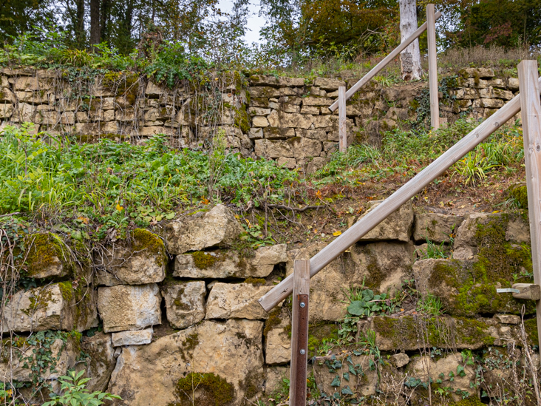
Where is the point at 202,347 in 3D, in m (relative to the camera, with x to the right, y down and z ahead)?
(-0.53, 1.15, 3.34)

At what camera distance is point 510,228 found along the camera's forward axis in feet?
10.4

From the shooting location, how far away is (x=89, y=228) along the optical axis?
11.3 feet

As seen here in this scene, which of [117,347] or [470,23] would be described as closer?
[117,347]

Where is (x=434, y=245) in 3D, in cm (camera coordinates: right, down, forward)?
(137, 36, 346)

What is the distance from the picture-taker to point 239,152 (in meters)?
5.70

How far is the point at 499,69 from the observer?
718 cm

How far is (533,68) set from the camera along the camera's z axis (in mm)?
3022

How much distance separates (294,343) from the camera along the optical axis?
258cm

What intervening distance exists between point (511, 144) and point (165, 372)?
4170mm

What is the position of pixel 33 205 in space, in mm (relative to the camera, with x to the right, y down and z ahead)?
(-1901, 28, 3481)

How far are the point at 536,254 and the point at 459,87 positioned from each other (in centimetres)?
493

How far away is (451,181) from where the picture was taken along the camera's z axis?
14.2 ft

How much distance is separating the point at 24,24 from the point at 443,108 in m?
11.7

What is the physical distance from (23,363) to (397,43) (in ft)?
30.7

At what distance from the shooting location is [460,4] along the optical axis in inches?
513

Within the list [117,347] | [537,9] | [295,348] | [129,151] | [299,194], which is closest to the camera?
[295,348]

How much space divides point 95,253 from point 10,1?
1162cm

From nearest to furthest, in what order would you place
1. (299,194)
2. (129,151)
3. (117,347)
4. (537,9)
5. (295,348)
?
(295,348) < (117,347) < (299,194) < (129,151) < (537,9)

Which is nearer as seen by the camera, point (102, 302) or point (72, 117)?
point (102, 302)

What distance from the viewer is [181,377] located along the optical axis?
3.25 metres

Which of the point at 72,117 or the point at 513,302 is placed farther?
the point at 72,117

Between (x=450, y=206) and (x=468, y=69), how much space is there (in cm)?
428
